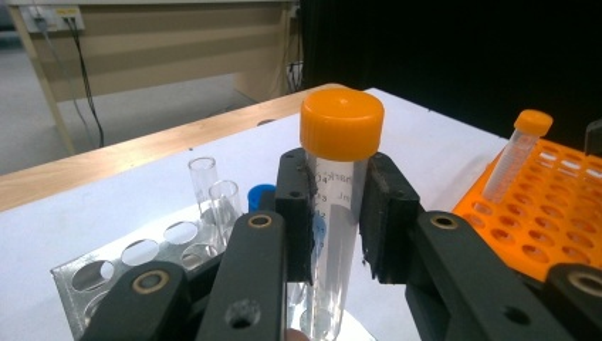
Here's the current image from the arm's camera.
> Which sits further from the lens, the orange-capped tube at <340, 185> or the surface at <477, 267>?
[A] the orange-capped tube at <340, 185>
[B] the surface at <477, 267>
A
